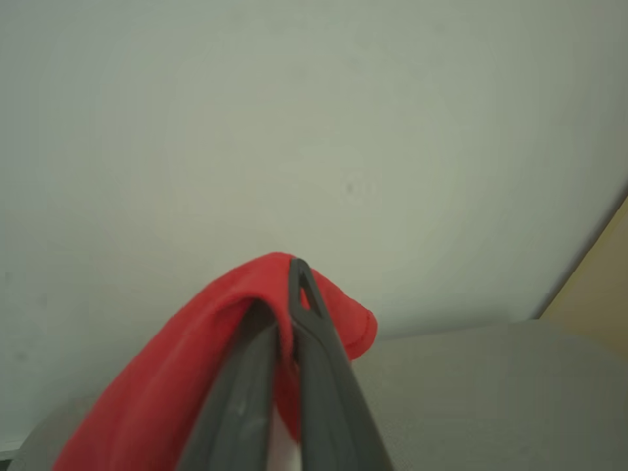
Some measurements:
Q: Estimate depth: the spot at (61,21). [centimeters] Roughly is fine.
A: Estimated at 25 centimeters.
Q: How far is the spot at (103,235) from me, looking through this camera? [centimeters] Roughly is fine.
A: Estimated at 33 centimeters.
Q: From this vantage point, how far off is the spot at (510,287)? [centimeters] Roughly is fine.
A: It's roughly 69 centimeters from the lens.
Q: between the spot at (366,300) and the spot at (447,429) which is further from camera
A: My answer is the spot at (366,300).
Q: If you measured straight from the spot at (103,235) to the spot at (110,342) with a ruler, what would you get? [centimeters] Roughly is fine.
A: That's roughly 16 centimeters.
Q: In this picture, how far from the camera is the spot at (110,342)? [centimeters] Roughly is fine.
A: Close to 39 centimeters.
Q: What's the distance from my viewpoint to the spot at (34,209)? [centimeters] Roughly is fine.
A: Roughly 30 centimeters.
